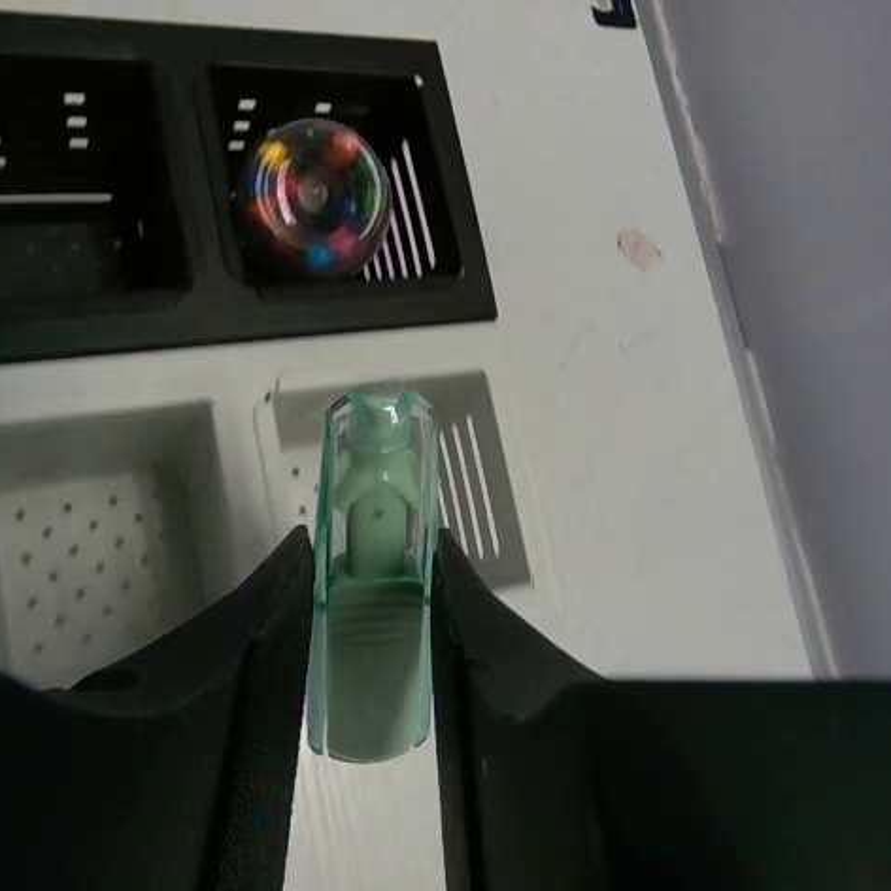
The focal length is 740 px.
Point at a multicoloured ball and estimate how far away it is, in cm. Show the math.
Pixel: (306, 187)
Opposite edges: (257, 149), (380, 242)
Apparent size = √((380 - 257)² + (242 - 149)²) = 154 px
Physical size ≈ 4.5 cm
Distance from the camera = focal length × physical size / apparent size = 740 × 4.5 / 154 = 21.6 cm
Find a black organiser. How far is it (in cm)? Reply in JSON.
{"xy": [159, 321], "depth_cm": 21.9}
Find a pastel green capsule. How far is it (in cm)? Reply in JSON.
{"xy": [367, 482], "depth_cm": 13.2}
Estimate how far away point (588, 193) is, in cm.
45.2
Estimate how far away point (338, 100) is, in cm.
26.8
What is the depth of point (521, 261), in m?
0.425
